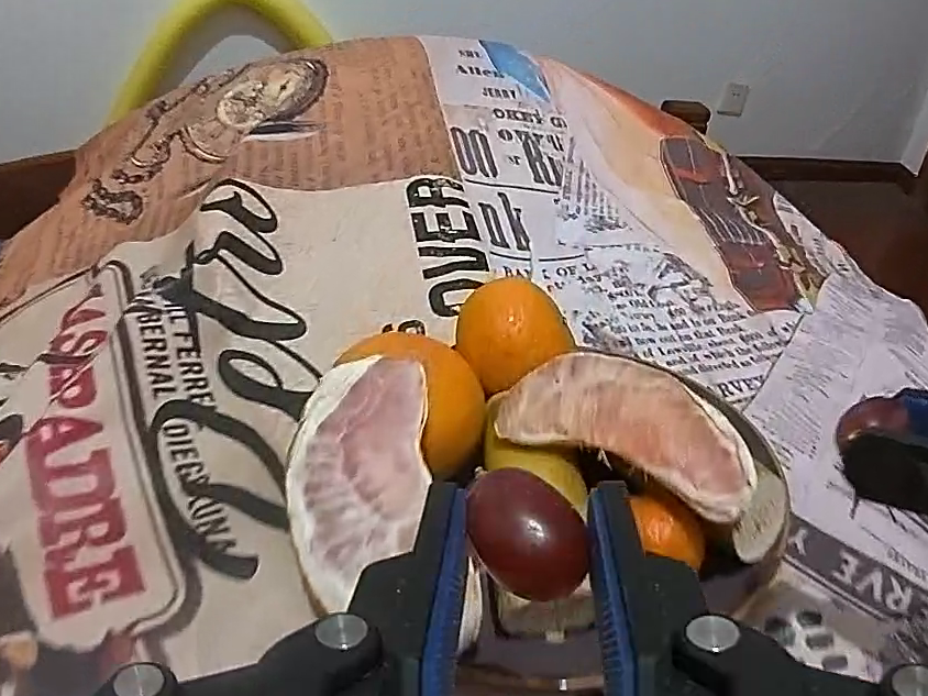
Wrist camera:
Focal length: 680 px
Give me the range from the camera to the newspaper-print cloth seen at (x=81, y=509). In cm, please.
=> 22cm
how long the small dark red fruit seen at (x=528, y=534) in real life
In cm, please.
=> 3cm
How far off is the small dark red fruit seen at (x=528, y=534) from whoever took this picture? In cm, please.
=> 12cm
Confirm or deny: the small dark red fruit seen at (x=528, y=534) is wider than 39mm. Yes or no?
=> no
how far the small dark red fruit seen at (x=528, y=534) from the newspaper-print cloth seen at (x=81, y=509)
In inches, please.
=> 8in
